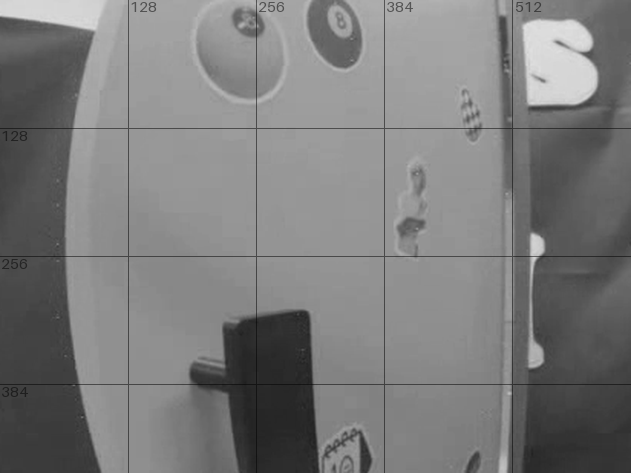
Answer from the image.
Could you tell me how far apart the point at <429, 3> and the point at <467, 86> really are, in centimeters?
8.2

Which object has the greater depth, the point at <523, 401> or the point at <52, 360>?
point at <52, 360>

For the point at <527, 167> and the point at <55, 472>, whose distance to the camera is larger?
point at <55, 472>

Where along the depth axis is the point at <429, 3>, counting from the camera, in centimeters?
32.1

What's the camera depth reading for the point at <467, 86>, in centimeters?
36.1

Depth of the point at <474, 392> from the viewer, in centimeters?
35.4

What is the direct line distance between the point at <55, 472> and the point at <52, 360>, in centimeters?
33.5

